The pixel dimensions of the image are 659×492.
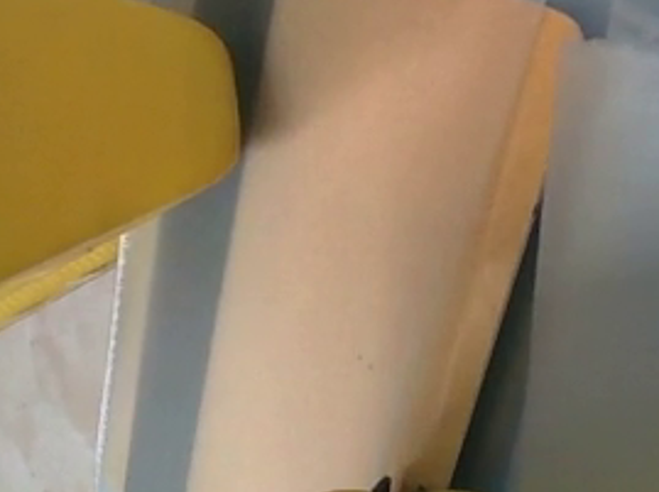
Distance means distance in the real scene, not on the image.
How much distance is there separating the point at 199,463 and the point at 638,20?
8.5 centimetres

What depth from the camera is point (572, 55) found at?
80mm

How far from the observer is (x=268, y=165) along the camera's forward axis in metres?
0.113

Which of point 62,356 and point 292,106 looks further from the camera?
point 62,356

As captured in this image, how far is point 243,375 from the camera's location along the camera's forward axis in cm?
12.1

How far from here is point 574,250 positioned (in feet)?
0.271

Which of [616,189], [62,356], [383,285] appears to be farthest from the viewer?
[62,356]

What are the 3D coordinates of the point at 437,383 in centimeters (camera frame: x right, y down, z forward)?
(1.0, 1.3, 9.4)

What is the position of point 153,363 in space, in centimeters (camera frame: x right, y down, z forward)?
(-2.5, 1.7, 14.1)

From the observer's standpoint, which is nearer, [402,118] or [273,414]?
[402,118]

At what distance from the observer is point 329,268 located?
0.347 feet

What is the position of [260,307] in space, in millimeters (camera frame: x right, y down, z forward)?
(-8, 7, 117)

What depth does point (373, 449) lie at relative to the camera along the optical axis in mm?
102

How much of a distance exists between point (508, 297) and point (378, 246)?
0.016 meters

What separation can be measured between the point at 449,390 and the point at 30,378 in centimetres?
14.2

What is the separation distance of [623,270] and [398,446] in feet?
0.105

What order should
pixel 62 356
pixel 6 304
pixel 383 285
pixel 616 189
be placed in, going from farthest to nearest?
pixel 62 356, pixel 6 304, pixel 383 285, pixel 616 189

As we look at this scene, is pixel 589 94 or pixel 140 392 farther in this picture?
pixel 140 392

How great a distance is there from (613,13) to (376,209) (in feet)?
0.105

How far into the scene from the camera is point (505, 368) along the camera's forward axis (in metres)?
0.090

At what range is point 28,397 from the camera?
215 millimetres

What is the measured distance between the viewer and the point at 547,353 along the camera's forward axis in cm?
8.6
